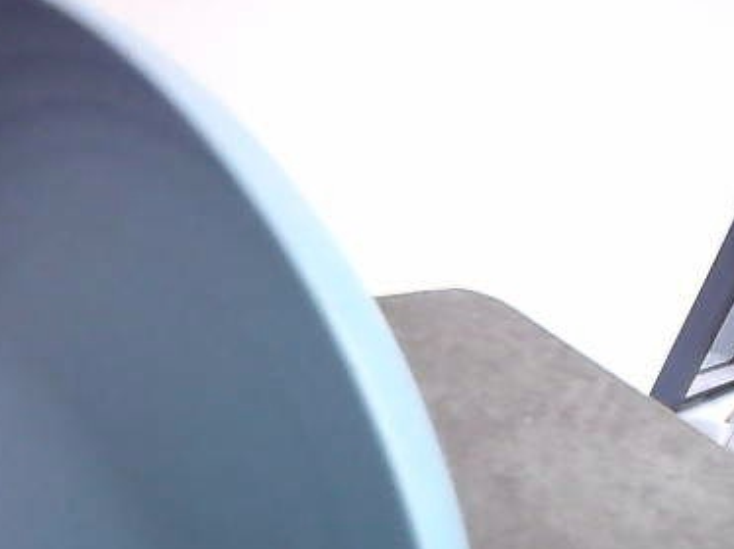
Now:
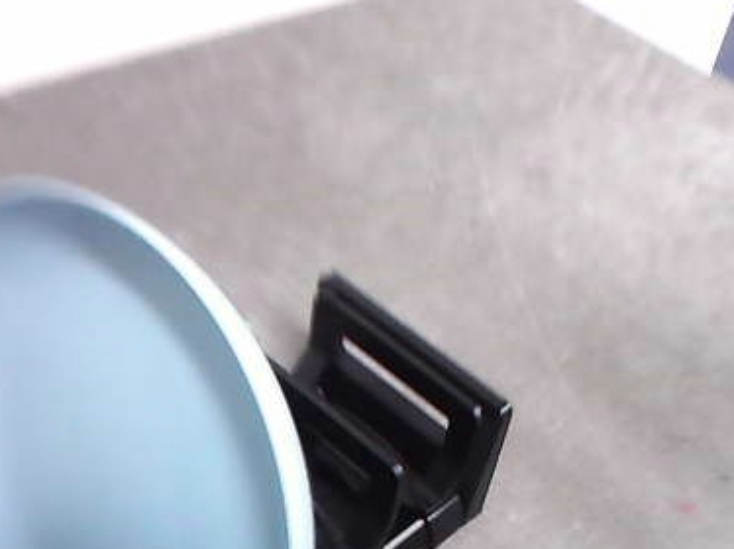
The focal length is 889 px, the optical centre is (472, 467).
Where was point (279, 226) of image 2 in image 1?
hidden
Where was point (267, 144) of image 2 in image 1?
hidden
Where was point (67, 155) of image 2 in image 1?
hidden
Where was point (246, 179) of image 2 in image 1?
hidden
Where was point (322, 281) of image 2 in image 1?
out of view
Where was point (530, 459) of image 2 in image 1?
out of view
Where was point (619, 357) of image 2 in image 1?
out of view
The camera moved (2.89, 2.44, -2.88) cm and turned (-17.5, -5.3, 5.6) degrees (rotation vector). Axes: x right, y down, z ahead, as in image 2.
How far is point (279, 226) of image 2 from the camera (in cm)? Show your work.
Same point in image 1: hidden, so can't triangulate
Estimated depth ~ 57.7 cm
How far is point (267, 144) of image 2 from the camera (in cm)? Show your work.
Same point in image 1: hidden, so can't triangulate
Estimated depth ~ 63.2 cm
